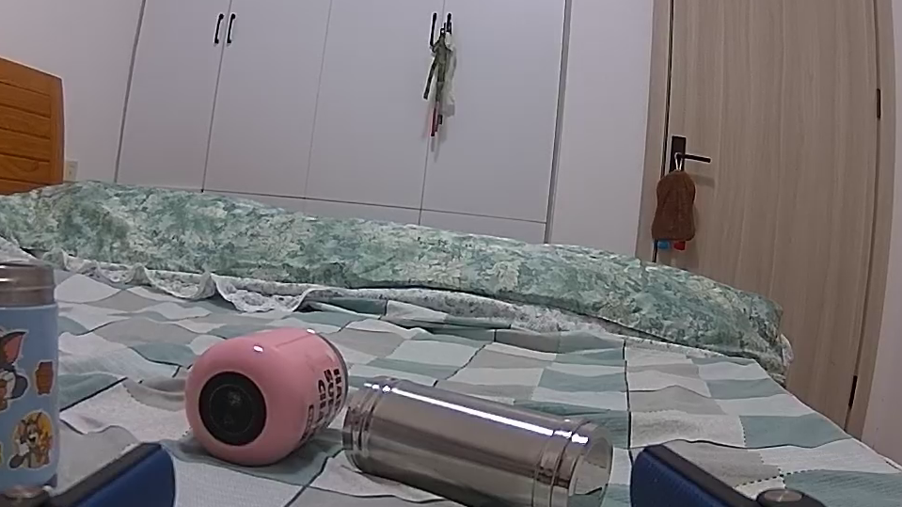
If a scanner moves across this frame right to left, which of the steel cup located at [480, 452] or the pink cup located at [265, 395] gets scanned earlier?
The steel cup.
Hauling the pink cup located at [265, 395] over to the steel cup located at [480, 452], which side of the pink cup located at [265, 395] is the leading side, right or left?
Right.
